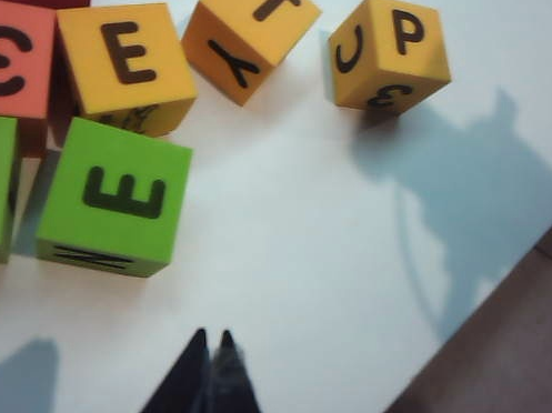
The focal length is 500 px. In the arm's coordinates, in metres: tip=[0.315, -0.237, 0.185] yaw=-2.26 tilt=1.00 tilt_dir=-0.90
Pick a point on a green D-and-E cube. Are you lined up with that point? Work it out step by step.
Green D-and-E cube: at (114, 199)
Going straight down, the gripper lands at: (129, 374)
Offset right in the picture ≈ -0.020 m
Offset up in the picture ≈ 0.061 m
Picture right, in the arm's axes = (cos(yaw), sin(yaw)) = (cos(-2.26), sin(-2.26)) = (-0.636, -0.772)
Picture up, in the arm's axes = (-sin(yaw), cos(yaw)) = (0.772, -0.636)
Move = offset right * picture right + offset up * picture up = -0.020 * (-0.636, -0.772) + 0.061 * (0.772, -0.636) = (0.060, -0.023) m
New position = tip + move = (0.315, -0.237) + (0.060, -0.023) = (0.375, -0.260) m
Distance to move = sqrt(0.060^2 + (-0.023)^2) = 0.064 m
Lined up (within 0.02 m)? 0.064 >= 0.02, so no
